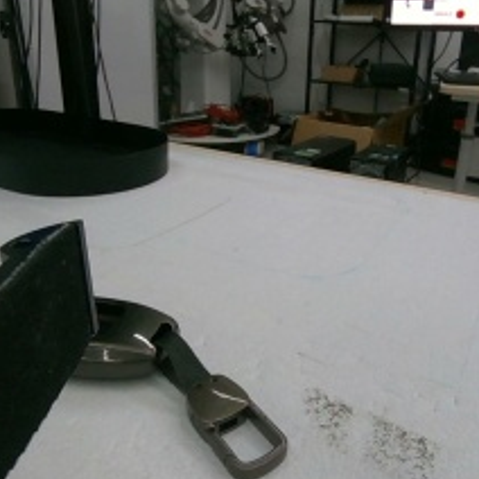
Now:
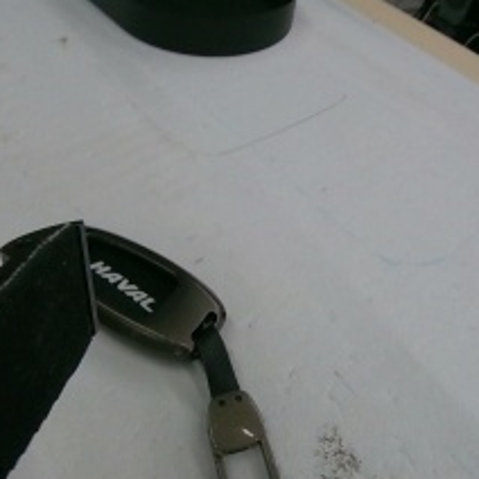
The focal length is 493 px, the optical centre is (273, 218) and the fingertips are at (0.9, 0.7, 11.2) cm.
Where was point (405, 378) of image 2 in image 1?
[362, 343]
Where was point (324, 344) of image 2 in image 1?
[279, 338]
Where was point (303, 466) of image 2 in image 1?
[299, 424]
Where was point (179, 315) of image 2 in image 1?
[133, 330]
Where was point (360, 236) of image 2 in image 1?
[280, 268]
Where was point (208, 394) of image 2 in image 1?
[181, 396]
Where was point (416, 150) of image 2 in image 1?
[303, 214]
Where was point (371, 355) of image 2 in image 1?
[326, 335]
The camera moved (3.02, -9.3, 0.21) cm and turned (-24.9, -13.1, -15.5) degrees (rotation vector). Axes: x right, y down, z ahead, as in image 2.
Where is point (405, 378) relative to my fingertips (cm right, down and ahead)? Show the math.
Match in image 1: (362, 343)
Lens distortion: small
With the camera's turn undone = (362, 343) rotated by (24.9, 13.1, 15.5) degrees = (472, 164)
Disparity in y = 164 - 378 = -214 px
Pixels from centre = 164 - 218 = -54 px
Depth = (focal length * move down - pixels from centre * move ahead) / disparity = (493 * (-9.3) - (-54) * 0.21) / (-214) = (-4584.9 - (-11.34)) / (-214) = -4573.56 / (-214) = 21.4 cm
Right of the camera = (x - centre x) * depth / focal length = (405 - 273) * 21.4 / 493 = 5.7 cm
Down from the camera = (y - centre y) * depth / focal length = (378 - 218) * 21.4 / 493 = 6.9 cm
From the fingertips = (right, down, depth) - fingertips = (5.7, 6.9, 21.4) - (0.9, 0.7, 11.2) = (4.8, 6.2, 10.2) cm
If I closed now, would that point be between the fingertips? no
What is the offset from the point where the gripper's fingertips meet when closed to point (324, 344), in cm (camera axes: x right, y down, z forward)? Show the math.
Match in image 1: (279, 338)
Lens distortion: small
With the camera's turn undone = (279, 338) rotated by (24.9, 13.1, 15.5) degrees = (390, 135)
Disparity in y = 135 - 344 = -209 px
Pixels from centre = 135 - 218 = -83 px
Depth = (focal length * move down - pixels from centre * move ahead) / disparity = (493 * (-9.3) - (-83) * 0.21) / (-209) = (-4584.9 - (-17.43)) / (-209) = -4567.47 / (-209) = 21.9 cm
Right of the camera = (x - centre x) * depth / focal length = (324 - 273) * 21.9 / 493 = 2.3 cm
Down from the camera = (y - centre y) * depth / focal length = (344 - 218) * 21.9 / 493 = 5.6 cm
From the fingertips = (right, down, depth) - fingertips = (2.3, 5.6, 21.9) - (0.9, 0.7, 11.2) = (1.4, 4.9, 10.7) cm
If I closed now, would that point be between the fingertips? no
